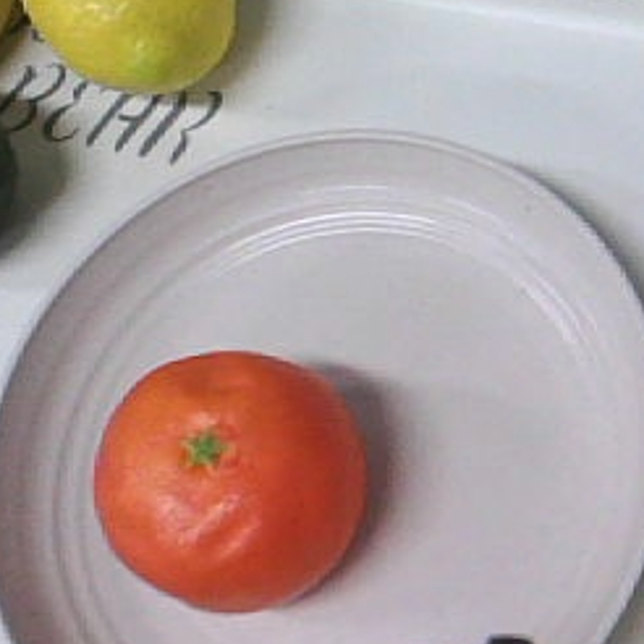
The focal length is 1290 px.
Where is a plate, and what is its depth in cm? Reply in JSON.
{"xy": [404, 265], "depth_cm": 40.1}
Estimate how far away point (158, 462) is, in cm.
32.6
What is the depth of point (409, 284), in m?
0.399
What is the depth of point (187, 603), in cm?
33.9
